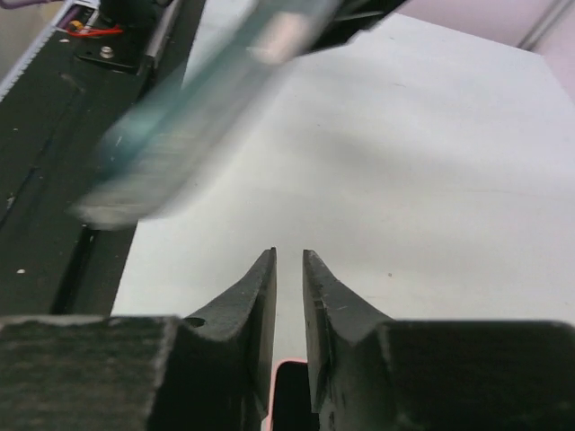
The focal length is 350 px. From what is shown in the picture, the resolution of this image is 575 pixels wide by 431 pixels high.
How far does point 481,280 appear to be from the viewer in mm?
376

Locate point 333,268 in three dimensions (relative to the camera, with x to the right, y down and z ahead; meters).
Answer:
(0.041, 0.049, 0.339)

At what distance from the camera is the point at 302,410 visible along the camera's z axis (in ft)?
0.843

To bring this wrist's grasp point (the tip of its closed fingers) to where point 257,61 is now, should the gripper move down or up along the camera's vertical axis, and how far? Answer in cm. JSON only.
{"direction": "up", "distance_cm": 5.4}

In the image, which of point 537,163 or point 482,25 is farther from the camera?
point 482,25

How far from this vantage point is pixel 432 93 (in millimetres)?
558

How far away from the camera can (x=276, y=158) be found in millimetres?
400

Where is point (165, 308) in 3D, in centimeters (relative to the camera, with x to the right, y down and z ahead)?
(-10.1, 7.3, 28.1)

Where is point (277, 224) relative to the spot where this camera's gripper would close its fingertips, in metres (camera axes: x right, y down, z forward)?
(-0.013, -0.010, 0.201)

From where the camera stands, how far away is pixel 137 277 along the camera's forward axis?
28.9cm

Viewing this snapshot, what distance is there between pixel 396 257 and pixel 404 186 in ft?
0.340

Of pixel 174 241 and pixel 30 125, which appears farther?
pixel 30 125

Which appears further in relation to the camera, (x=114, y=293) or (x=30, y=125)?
(x=30, y=125)

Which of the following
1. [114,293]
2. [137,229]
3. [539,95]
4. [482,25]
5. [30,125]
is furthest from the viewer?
[482,25]

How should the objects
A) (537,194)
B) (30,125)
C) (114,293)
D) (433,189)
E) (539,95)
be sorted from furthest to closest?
(539,95) → (537,194) → (433,189) → (30,125) → (114,293)

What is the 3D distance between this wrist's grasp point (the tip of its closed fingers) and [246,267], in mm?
175

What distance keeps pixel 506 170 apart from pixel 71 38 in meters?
0.594

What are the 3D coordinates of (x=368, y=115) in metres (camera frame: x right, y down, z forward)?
(0.107, -0.142, 0.486)

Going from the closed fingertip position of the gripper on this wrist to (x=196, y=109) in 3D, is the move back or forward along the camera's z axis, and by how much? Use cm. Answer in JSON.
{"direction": "back", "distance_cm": 7.7}

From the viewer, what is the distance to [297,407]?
0.257 m

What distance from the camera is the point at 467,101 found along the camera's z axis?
57.1 centimetres

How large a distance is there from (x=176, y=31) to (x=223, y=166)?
0.257 metres

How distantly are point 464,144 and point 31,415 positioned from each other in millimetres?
563

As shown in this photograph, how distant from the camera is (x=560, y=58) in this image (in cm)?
71.4

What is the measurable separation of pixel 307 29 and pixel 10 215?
0.999 feet

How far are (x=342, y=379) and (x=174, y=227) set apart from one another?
291 millimetres

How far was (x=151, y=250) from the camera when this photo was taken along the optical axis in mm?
304
